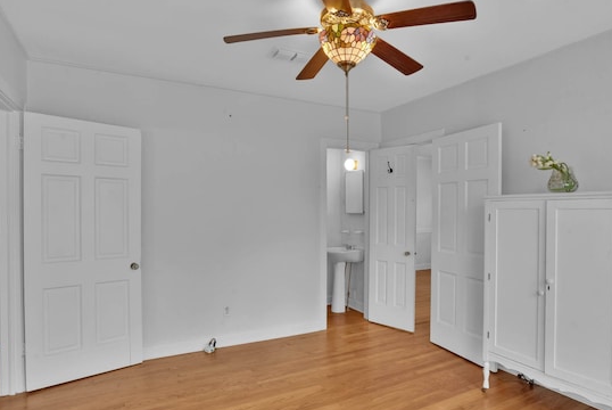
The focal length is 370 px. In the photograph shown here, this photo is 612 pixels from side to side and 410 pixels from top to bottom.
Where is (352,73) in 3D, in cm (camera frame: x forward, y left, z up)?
(345, -43, 122)

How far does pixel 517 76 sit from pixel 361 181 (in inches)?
100

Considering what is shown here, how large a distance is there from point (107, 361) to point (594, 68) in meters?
4.61

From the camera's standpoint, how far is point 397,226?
4393 millimetres

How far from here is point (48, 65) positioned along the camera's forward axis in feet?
10.8

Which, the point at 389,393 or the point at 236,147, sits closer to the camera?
the point at 389,393

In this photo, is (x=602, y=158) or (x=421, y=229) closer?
(x=602, y=158)

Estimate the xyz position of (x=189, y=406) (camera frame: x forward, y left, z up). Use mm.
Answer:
(2725, 850, -1473)

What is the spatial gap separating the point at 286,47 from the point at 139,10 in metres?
1.04

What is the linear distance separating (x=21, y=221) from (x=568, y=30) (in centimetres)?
439

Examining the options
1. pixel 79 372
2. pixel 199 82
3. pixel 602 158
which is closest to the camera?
pixel 602 158

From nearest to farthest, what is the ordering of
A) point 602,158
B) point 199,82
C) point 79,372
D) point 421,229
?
point 602,158, point 79,372, point 199,82, point 421,229

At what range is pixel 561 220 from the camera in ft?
8.05

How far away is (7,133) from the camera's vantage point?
2981mm

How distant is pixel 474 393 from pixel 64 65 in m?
4.39

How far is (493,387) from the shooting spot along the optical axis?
291cm

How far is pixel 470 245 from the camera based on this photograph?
3470 millimetres

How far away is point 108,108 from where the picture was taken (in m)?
3.52

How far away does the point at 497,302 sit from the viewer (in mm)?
2897

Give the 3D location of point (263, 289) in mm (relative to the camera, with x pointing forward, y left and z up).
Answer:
(4132, 469, -947)

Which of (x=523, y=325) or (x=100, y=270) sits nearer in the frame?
(x=523, y=325)

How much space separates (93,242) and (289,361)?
81.1 inches

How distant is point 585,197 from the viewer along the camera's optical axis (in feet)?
7.62
